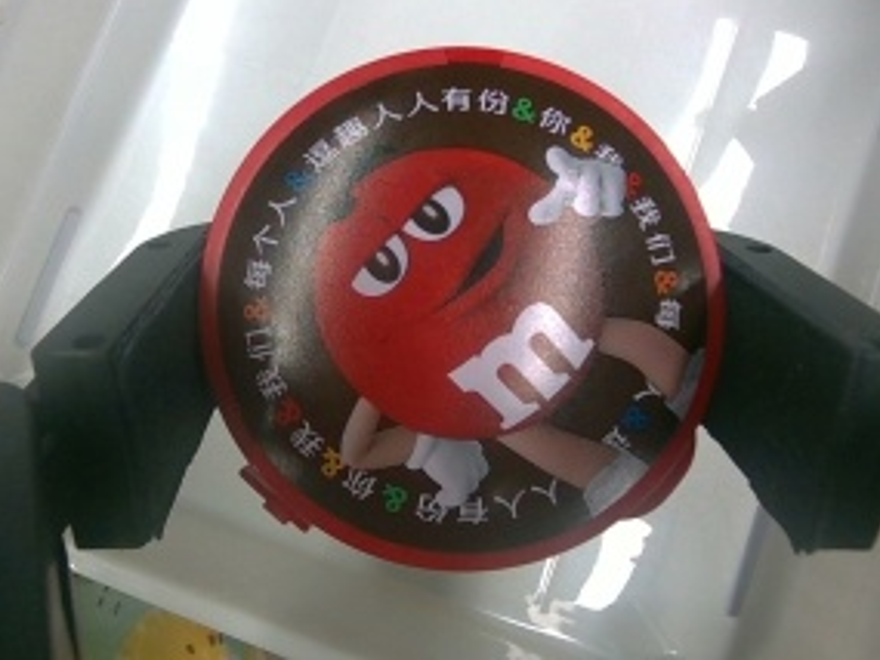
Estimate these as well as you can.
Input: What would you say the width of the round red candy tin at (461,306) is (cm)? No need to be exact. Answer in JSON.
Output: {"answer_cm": 6}
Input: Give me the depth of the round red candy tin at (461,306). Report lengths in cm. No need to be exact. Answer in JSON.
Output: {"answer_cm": 7}
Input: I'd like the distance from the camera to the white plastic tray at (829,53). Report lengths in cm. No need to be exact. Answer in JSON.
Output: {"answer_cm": 16}
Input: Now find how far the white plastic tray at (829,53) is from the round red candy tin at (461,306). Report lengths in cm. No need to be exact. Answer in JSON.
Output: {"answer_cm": 14}
